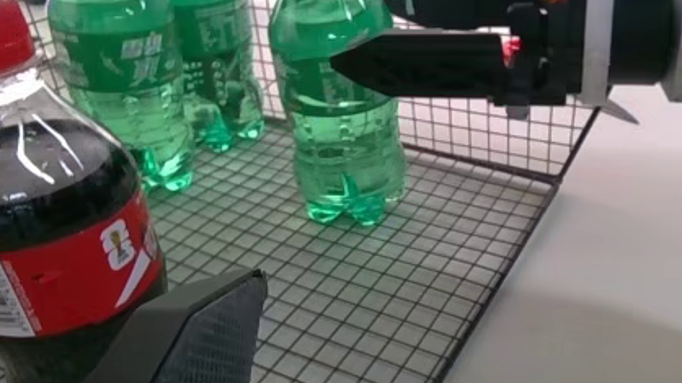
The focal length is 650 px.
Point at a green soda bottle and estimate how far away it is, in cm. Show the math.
Position in the image: (108, 12)
Edge pixels: (57, 51), (174, 30)
Span in the image = √((174 − 57)² + (51 − 30)²) = 119 px
True span ≈ 6.1 cm
Distance = focal length × true span / span in the image = 650 × 6.1 / 119 = 33.3 cm
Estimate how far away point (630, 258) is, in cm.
34.5
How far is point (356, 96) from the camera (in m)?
0.317
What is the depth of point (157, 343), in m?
0.072
